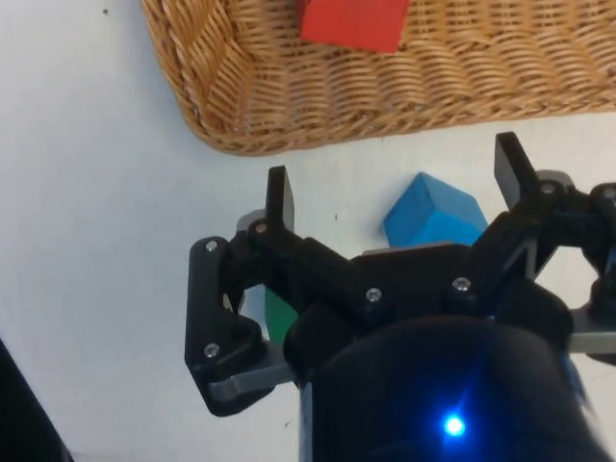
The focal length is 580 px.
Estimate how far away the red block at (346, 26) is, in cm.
28.2
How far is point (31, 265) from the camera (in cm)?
44.7
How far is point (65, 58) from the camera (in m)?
0.355
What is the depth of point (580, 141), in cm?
40.9
